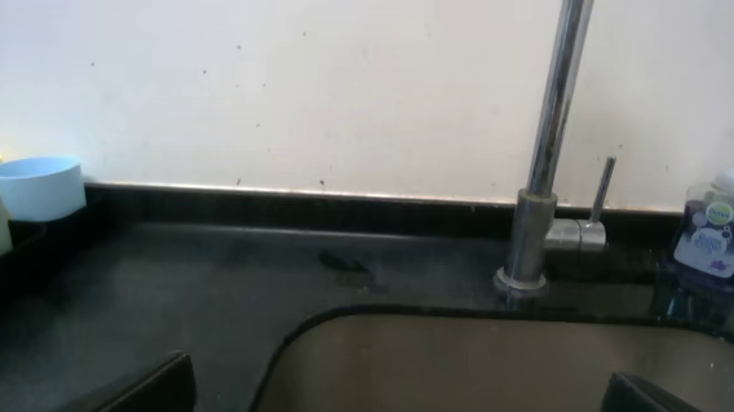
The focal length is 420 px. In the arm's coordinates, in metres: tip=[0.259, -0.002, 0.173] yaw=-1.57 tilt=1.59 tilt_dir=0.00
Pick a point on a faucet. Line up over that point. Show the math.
Faucet: pixel (543, 233)
Going straight down, the gripper lands: below the image
Gap right in the image ≈ 0.132 m
Gap up in the image ≈ 0.291 m
Image right, in the arm's axes = (cos(yaw), sin(yaw)) = (cos(-1.57), sin(-1.57)) = (0.001, -1.000)
Image up, in the arm's axes = (-sin(yaw), cos(yaw)) = (1.000, 0.001)
Move = gap right × image right + gap up × image up = 0.132 × (0.001, -1.000) + 0.291 × (1.000, 0.001) = (0.291, -0.132) m
New position = tip + move = (0.259, -0.002) + (0.291, -0.132) = (0.550, -0.134) m
Distance to move = √(0.291² + (-0.132)²) = 0.320 m
Lined up before moving (within 0.02 m)? 0.320 ≥ 0.02, so no
